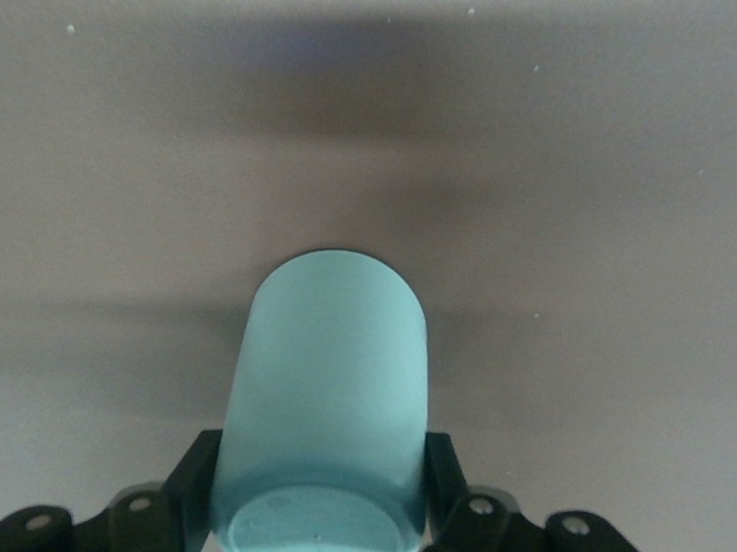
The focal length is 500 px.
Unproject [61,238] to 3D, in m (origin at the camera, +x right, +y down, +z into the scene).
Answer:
(-0.111, -0.014, 0.178)

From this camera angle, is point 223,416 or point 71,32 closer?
point 71,32

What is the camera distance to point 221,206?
17.0 centimetres

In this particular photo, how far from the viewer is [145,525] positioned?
0.106 meters

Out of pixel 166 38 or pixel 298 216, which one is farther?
pixel 298 216

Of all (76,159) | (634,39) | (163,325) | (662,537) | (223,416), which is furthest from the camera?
(662,537)

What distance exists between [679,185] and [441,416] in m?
0.125

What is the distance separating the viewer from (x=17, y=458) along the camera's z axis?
23.8 centimetres

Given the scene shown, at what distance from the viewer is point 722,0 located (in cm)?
13.6

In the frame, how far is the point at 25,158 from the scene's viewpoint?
6.44 inches

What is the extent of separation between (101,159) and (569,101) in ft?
0.492

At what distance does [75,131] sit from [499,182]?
0.138 meters

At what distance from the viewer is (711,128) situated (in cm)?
15.3

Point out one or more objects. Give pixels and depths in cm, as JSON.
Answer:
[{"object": "pale green cup", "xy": [330, 376], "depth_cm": 13.5}]

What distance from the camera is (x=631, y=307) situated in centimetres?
18.5

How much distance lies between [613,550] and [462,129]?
11.6cm

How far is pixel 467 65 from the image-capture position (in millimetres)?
146

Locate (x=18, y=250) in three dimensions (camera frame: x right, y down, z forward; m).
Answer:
(-0.129, -0.010, 0.181)
